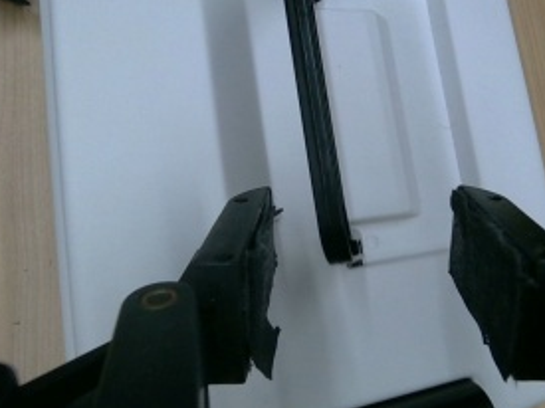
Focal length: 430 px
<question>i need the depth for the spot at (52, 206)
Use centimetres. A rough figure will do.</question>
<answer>around 27 cm</answer>
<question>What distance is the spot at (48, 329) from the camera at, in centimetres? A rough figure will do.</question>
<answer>around 26 cm</answer>
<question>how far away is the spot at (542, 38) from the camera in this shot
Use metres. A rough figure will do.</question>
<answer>around 0.35 m</answer>
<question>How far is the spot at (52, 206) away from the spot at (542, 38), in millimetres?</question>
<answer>around 400 mm</answer>
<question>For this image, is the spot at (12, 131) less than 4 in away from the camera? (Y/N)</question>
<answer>N</answer>
